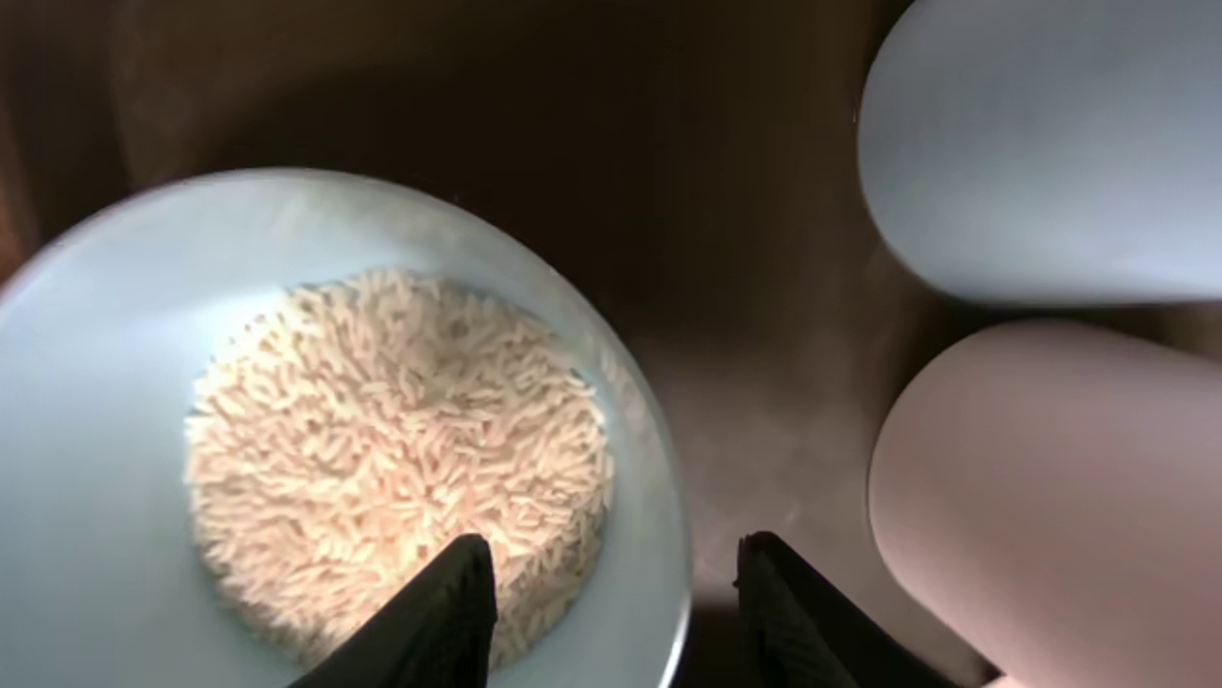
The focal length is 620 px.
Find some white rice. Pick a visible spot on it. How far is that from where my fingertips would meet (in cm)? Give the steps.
Where the fingertips would meet: at (608, 564), depth ≈ 9.5 cm
White rice: at (392, 450), depth ≈ 12.9 cm
Ahead = object depth - fingertip depth = 12.9 - 9.5 = 3.4 cm
Right of the fingertips ≈ -4.5 cm
Down from the fingertips ≈ -1.2 cm
Total distance = √(ahead² + right² + down²) = √(3.4² + (-4.5)² + (-1.2)²) = 5.8 cm
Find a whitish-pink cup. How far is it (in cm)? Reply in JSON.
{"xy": [1051, 499], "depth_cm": 9.7}
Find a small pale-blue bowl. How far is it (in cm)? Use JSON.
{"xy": [77, 385], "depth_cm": 10.9}
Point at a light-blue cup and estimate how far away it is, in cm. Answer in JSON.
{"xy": [1041, 134], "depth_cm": 8.5}
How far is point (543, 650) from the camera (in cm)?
13.7
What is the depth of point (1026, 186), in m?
0.091
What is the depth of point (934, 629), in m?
0.150
